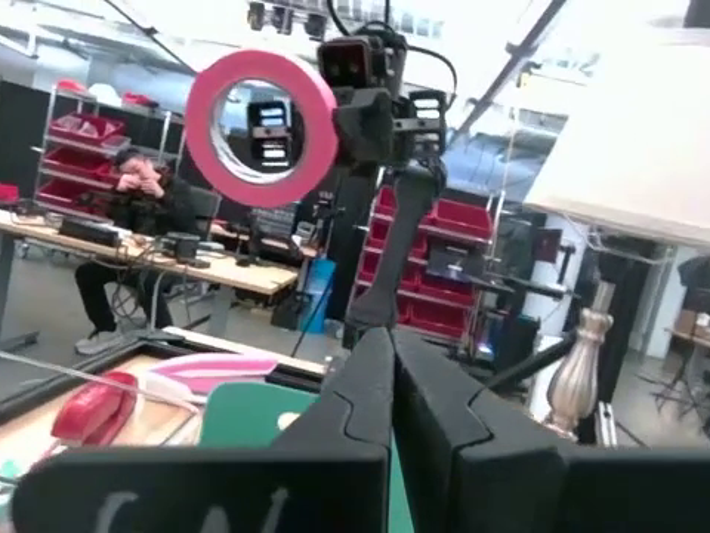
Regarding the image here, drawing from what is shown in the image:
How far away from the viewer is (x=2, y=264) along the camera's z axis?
8.646ft

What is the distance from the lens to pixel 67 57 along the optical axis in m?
5.268

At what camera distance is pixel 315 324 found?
5.014 metres

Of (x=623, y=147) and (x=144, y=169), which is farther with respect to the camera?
(x=144, y=169)

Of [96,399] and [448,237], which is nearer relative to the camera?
[96,399]

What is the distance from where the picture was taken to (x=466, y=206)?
5010 mm

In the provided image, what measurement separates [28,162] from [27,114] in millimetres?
524

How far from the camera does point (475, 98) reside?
4.249 metres

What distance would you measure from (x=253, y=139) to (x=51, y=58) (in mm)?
6211

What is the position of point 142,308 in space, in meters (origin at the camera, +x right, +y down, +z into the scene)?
(-1.277, 0.254, 2.853)

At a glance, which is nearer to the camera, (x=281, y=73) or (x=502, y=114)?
(x=281, y=73)

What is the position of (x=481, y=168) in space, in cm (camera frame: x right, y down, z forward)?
(129.7, -100.8, 493.7)

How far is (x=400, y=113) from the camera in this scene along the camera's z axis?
0.434 metres

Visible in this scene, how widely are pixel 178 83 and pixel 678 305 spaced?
18.518ft

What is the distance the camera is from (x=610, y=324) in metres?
0.622

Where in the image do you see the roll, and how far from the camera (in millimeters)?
[262, 125], 445 millimeters

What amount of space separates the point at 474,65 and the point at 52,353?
12.475 feet

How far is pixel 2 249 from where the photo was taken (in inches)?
102.65

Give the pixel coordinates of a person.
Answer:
[132, 222]
